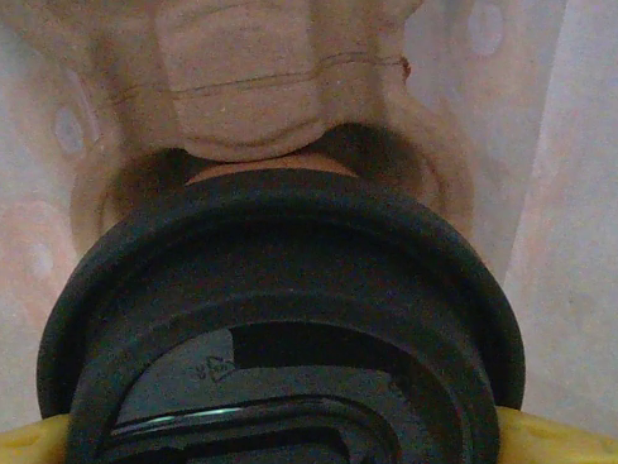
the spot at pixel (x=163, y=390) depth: 2.8 in
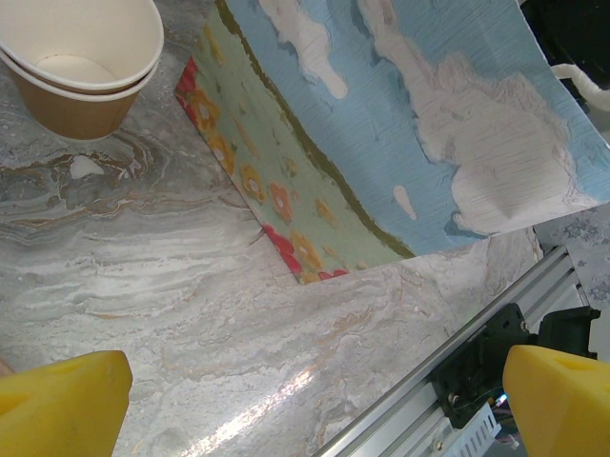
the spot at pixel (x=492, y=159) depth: 6.3 in
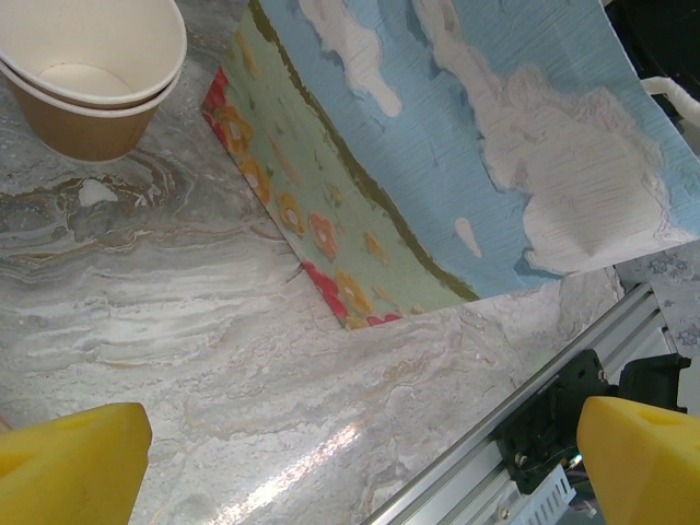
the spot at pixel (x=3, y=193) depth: 10.0 in
